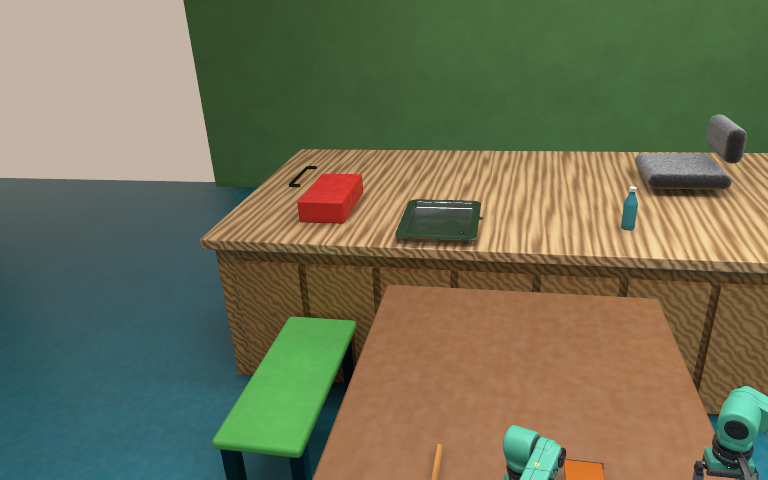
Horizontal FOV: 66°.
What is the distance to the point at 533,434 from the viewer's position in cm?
123.7

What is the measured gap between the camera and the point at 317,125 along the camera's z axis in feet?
20.457

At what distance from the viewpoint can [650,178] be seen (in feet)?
11.031

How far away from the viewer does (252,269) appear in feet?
10.417

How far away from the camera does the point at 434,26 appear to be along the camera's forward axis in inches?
220.39

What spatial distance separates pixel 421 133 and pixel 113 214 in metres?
3.286

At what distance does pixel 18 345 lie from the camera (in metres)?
3.974

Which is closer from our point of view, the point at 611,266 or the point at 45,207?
the point at 611,266

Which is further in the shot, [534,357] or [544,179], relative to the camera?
[544,179]

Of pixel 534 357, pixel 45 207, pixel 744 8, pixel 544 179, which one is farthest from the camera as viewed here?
pixel 45 207

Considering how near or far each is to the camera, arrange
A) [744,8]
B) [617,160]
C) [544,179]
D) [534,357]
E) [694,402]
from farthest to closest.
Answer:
[744,8]
[617,160]
[544,179]
[534,357]
[694,402]

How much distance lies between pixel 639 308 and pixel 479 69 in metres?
3.723

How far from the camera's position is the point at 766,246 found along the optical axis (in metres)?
2.755

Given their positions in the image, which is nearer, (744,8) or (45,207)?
(744,8)

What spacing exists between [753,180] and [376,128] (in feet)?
11.614

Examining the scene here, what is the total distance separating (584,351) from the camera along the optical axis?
7.371 ft

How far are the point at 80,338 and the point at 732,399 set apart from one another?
3976 mm

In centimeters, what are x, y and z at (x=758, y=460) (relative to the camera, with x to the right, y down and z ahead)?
(175.7, 103.4, 277.9)

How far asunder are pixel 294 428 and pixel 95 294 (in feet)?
9.435

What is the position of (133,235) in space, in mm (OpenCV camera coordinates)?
(-2365, -42, 5594)

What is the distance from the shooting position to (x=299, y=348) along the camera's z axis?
291.8 cm

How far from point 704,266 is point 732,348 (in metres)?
0.480

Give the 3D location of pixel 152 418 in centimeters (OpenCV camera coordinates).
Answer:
(-126.9, 97.9, 324.8)
